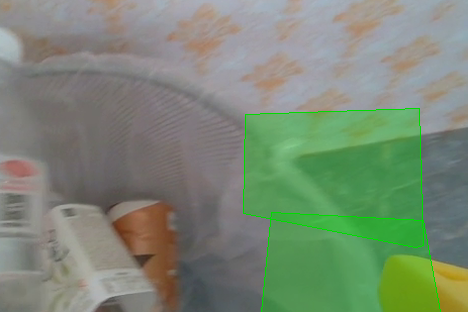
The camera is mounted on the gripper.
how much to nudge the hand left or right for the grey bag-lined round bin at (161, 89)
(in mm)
Seen from the wrist camera, the grey bag-lined round bin at (161, 89) is offset from the fingertips by 12 mm left.
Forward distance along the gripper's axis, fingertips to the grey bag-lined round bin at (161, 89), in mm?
Along the tool axis, the grey bag-lined round bin at (161, 89) sits beyond the tool tip by 141 mm.
